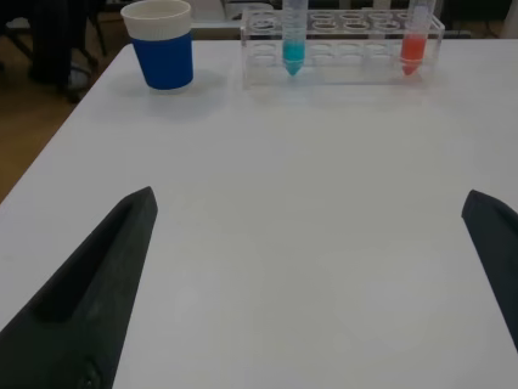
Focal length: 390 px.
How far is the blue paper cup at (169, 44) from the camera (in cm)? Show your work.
Real span ≈ 6.4 cm
Edge pixels: (134, 46), (191, 44)
Span in pixels = √((191 − 134)² + (46 − 44)²) = 57 px
Depth = focal length × real span / span in pixels = 390 × 6.4 / 57 = 43.8 cm
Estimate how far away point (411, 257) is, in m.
0.294
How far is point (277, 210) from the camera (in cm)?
33.1
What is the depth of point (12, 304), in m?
0.266
